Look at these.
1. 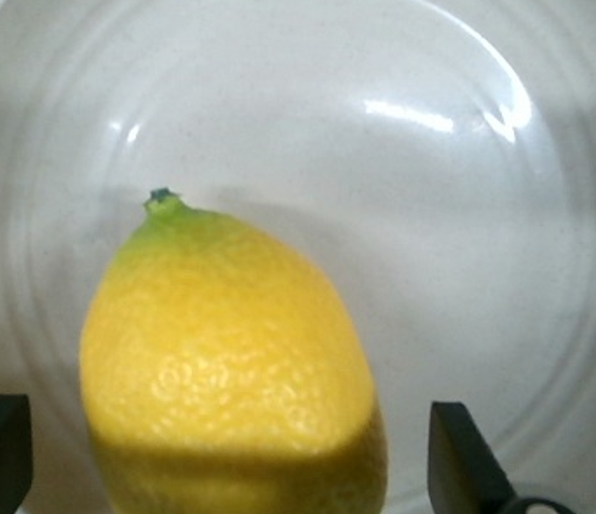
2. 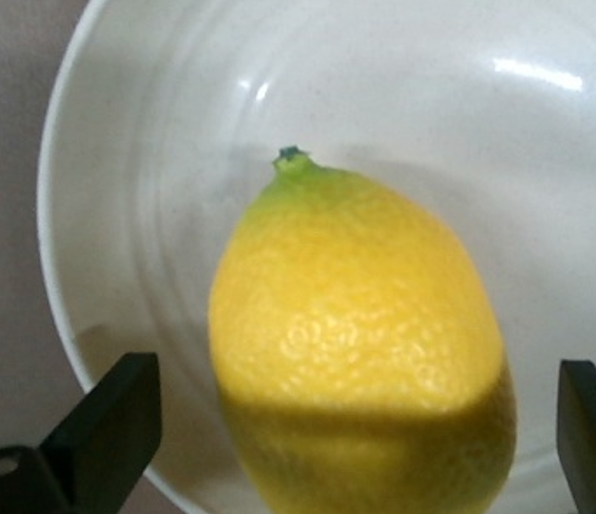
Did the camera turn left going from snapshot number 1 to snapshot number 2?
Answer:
yes
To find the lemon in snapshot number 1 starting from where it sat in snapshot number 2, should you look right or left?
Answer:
left
